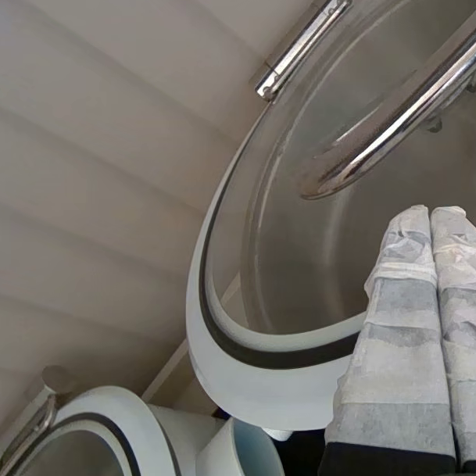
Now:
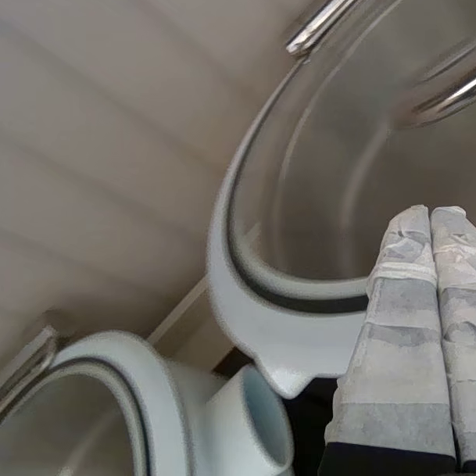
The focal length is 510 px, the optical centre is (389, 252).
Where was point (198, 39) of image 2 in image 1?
[169, 92]
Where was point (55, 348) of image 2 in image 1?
[55, 406]
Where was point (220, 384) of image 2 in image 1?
[214, 432]
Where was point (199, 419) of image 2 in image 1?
[195, 469]
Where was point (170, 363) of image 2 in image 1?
[166, 414]
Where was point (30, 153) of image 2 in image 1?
[16, 218]
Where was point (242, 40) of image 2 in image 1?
[213, 88]
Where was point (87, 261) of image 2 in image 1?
[81, 316]
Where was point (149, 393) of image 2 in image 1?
[143, 448]
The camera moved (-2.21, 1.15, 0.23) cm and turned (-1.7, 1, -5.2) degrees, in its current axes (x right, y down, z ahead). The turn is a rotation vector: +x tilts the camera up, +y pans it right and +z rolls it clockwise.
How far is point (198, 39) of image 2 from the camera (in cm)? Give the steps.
Match in image 1: (169, 92)
Lens distortion: small
Without the rotation = (169, 92) rotated by (1.7, -1, 5.2) degrees = (172, 54)
Parallax in x = 172 - 198 = -26 px
Pixels from centre = 172 - 389 = -217 px
Depth = (focal length * move right - pixels from centre * move ahead) / parallax = (510 * (-2.21) - (-217) * 0.23) / (-26) = (-1127.1 - (-49.91)) / (-26) = -1077.19 / (-26) = 41.4 cm
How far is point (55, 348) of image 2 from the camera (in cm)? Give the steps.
Match in image 1: (55, 406)
Lens distortion: too large to triangulate
Depth by eye ~ 43.2 cm
